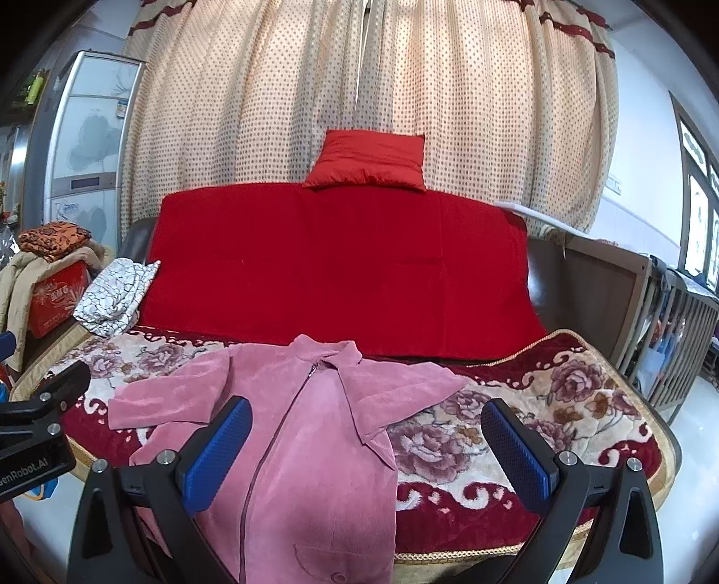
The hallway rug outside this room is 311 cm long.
- Depth reading at pixel (257,433)? [metres] No need to be exact.
- 0.38 m
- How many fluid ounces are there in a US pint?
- There are 16 US fluid ounces in a US pint.
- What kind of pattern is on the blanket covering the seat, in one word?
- Floral
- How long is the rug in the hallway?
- The hallway rug is 311 cm long.
- What's the spatial distance between the red cushion at (366,157) and the pink zip-front jacket at (306,431)? [metres] No need to be exact.
- 0.87 m
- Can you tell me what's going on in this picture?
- A pink zip-front jacket is spread out on a flower-patterned blanket over a sofa with a red cover, with two black and blue gripper jaws in front and patterned curtains behind.
- How far is the floral blanket at (562,404) from where the picture was taken? [metres] No need to be exact.
- 0.47 m
